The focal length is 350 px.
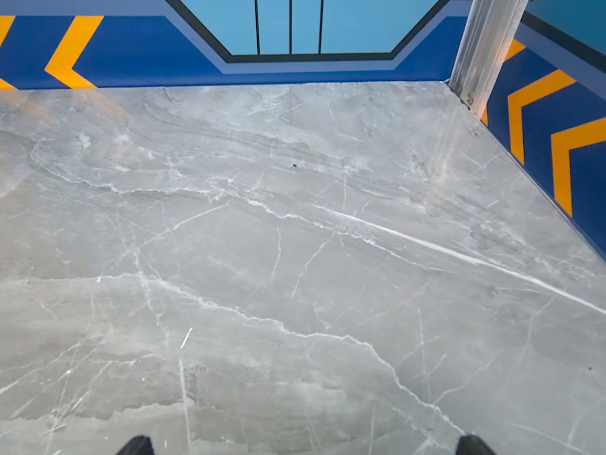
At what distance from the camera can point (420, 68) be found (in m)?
0.47

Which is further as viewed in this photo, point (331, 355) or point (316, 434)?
point (331, 355)

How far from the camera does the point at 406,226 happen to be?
0.846 ft

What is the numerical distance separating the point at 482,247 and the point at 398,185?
8.0 cm

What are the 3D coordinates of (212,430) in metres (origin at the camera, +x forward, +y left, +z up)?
(0.159, 0.042, -0.089)

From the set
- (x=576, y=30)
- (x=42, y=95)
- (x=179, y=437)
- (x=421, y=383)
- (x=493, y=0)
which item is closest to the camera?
(x=179, y=437)

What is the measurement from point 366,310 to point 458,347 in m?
0.06

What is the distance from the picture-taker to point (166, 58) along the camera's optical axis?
1.376 feet

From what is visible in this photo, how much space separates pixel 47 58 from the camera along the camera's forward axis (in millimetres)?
403

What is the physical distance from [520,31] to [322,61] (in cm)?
22.3

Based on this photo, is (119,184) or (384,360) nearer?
(384,360)

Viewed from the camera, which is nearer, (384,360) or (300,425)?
(300,425)

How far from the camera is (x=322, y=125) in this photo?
1.159 ft

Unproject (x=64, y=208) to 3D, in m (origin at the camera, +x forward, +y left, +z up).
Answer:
(0.260, 0.170, 0.011)

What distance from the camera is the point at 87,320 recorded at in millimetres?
198

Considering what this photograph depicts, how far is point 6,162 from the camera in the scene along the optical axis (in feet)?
0.97

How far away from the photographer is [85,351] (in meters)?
0.18

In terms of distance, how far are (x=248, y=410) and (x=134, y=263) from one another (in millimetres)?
118

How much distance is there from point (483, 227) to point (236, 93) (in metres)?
0.28

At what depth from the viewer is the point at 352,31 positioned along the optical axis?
0.43m

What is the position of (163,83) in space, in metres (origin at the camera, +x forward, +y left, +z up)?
(0.435, 0.164, 0.157)

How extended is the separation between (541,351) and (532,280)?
0.05 m

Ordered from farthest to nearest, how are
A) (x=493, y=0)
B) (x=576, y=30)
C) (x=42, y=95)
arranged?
(x=493, y=0) > (x=42, y=95) > (x=576, y=30)
